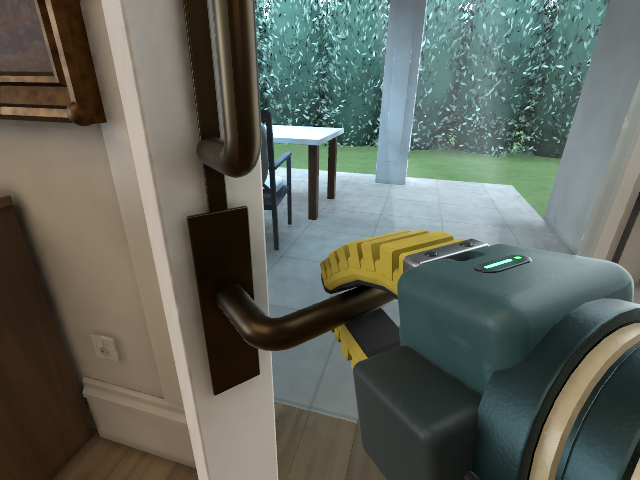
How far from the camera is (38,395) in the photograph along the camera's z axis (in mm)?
1011

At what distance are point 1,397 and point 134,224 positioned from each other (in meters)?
0.635

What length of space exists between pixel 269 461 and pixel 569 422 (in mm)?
267

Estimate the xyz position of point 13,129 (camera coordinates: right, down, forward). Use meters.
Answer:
(-0.722, -0.260, 0.802)

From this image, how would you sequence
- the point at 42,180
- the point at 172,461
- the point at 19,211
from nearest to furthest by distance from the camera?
the point at 42,180, the point at 19,211, the point at 172,461

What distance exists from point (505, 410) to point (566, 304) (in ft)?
0.096

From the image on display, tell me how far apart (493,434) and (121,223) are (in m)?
0.914

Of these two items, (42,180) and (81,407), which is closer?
(42,180)

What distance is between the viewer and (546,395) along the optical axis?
0.070 metres

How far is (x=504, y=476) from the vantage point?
72 mm

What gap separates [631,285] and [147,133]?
17.6 cm

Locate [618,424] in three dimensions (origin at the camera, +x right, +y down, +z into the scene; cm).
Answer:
(5.4, 3.3, 6.1)

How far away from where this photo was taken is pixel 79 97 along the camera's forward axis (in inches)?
25.62

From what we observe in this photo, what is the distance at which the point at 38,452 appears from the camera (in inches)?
40.65

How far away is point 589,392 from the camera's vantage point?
6.9 centimetres

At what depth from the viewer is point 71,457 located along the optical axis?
1.150 meters

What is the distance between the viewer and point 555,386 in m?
0.070

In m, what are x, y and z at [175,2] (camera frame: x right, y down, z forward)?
(-0.058, -0.095, 0.136)

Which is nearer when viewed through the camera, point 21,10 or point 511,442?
point 511,442

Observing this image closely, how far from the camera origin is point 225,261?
0.186m

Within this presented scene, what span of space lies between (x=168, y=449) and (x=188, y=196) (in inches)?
50.49

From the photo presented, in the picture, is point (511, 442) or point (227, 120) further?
point (227, 120)

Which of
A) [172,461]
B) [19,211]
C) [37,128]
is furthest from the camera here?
[172,461]
